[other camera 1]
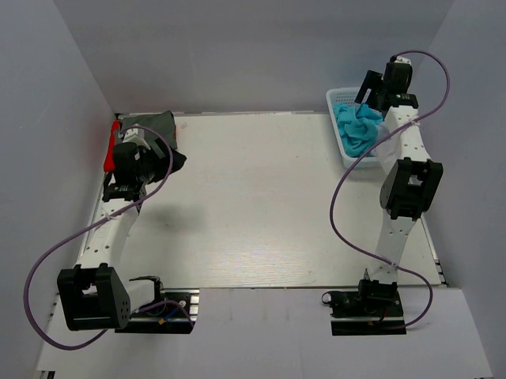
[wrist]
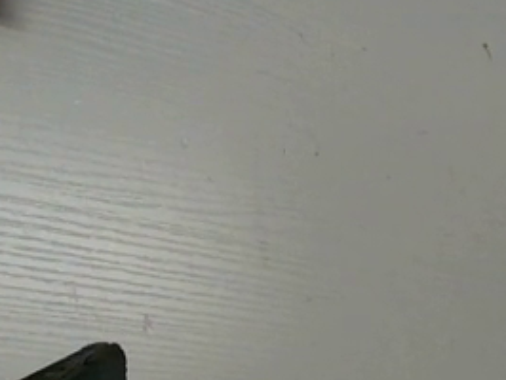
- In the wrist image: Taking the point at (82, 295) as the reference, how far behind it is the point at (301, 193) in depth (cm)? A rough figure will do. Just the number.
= 5
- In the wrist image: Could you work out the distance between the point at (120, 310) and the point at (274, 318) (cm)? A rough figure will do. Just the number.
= 7
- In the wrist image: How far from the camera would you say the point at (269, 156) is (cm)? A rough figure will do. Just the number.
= 37
